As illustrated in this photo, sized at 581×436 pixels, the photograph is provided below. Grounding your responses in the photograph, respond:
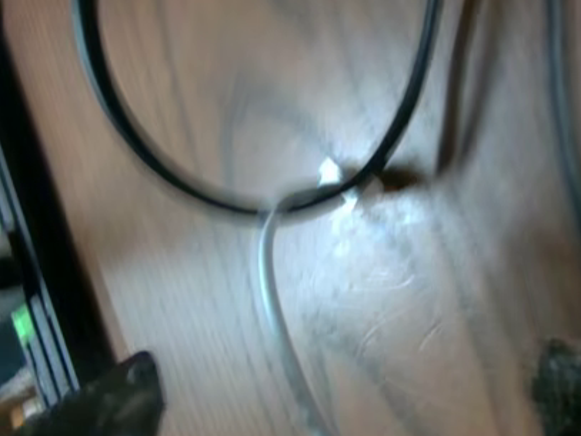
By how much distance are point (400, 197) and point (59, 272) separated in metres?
0.218

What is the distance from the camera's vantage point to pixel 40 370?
295 mm

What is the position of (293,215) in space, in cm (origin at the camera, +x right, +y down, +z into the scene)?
(0.2, -0.1, 17.2)

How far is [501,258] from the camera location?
0.125m

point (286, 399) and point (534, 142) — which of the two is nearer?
point (534, 142)

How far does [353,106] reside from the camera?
0.150m

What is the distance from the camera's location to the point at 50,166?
0.951 ft

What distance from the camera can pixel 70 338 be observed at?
10.72 inches

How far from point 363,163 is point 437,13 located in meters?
0.049

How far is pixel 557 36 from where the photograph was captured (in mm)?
109

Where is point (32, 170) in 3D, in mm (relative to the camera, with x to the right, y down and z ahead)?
(-152, -28, 289)

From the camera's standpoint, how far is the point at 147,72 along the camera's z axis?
216 millimetres

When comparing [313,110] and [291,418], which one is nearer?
[313,110]

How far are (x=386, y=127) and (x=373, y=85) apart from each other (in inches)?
0.56

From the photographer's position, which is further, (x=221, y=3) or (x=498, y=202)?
(x=221, y=3)

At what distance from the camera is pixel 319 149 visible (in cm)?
16.1

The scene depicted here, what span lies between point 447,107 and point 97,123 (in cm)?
18.8
